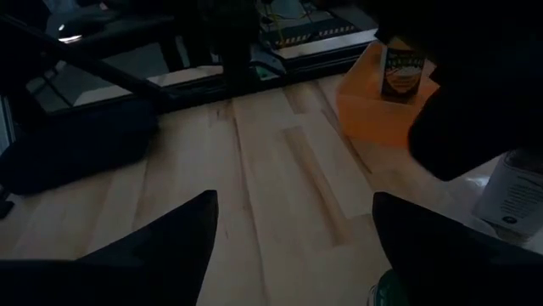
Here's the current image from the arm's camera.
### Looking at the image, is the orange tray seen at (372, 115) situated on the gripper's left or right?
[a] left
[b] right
[b]

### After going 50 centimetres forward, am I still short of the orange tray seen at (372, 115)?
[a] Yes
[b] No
[b]

